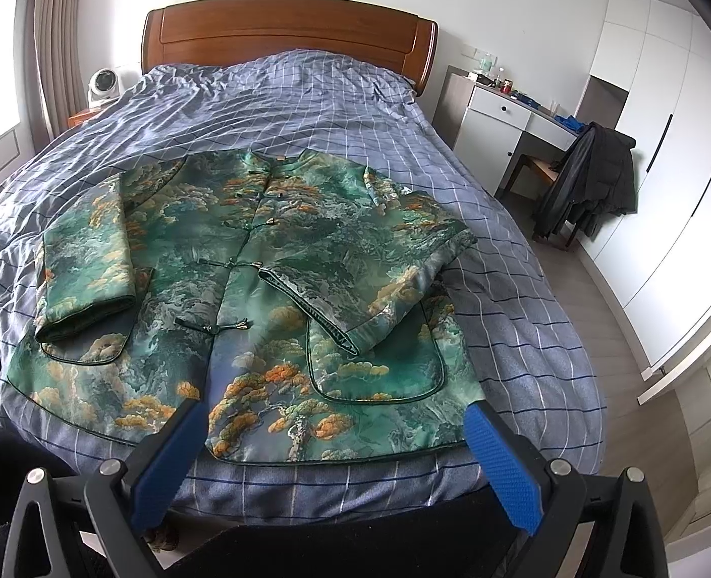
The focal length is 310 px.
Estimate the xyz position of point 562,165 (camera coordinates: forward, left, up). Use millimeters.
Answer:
(1548, -1330, 804)

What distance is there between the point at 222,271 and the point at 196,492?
0.248 meters

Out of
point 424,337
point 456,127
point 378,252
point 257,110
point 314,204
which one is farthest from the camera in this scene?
point 456,127

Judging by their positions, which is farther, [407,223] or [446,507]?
[407,223]

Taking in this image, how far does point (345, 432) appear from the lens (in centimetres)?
24.5

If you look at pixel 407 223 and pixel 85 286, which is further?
pixel 407 223

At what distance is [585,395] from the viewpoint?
1.111ft

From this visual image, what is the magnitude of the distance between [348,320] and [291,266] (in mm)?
92

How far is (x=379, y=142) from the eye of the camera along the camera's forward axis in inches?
33.92

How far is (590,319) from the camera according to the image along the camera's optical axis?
4.601 feet

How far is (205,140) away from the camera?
66.4cm

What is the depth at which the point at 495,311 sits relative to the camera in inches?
16.72

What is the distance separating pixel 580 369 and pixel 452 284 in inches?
9.60

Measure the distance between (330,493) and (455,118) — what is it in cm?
193.6

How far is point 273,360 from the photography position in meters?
0.281

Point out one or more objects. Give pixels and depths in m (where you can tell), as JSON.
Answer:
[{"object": "brown wooden headboard", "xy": [290, 36]}, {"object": "white desk", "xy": [508, 110], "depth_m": 1.442}, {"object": "black coat", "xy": [589, 181], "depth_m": 1.403}]

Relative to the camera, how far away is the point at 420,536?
20.1cm

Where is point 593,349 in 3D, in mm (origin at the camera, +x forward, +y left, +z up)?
(1239, -1243, -286)
